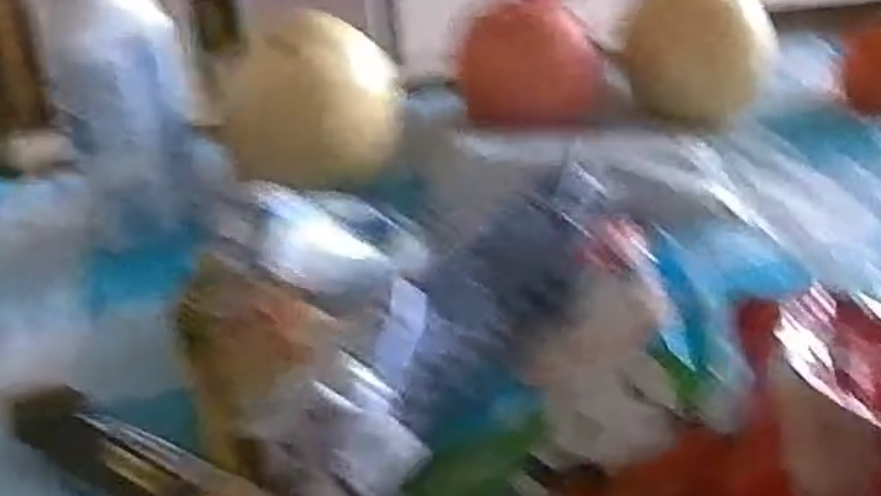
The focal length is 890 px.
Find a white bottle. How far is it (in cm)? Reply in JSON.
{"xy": [106, 38], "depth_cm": 32.7}
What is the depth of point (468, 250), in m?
0.229
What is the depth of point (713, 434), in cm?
20.7
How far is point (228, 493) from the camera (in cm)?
24.0
